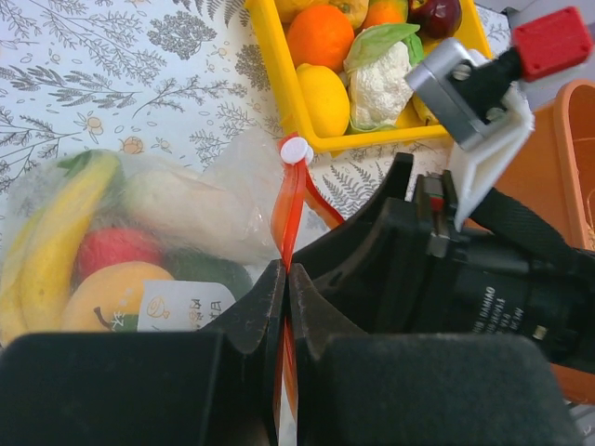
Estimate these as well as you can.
The depth of point (200, 82) is 38.8 cm.
The distance of point (235, 61) from point (366, 268) is about 34.8 cm.
From where the picture was taken, point (477, 291) is about 15.7 cm away.
Point (129, 122) and point (299, 243) are 21.0 cm apart.
The distance from the camera to point (203, 97) is 38.6 cm.
In camera coordinates, point (366, 268) has a depth of 14.7 cm.
